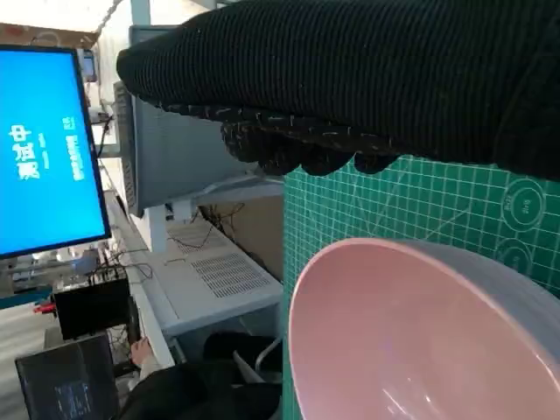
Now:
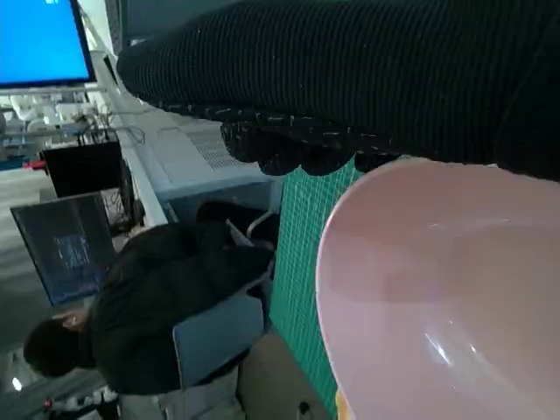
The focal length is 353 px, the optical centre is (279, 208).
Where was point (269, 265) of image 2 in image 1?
[279, 403]
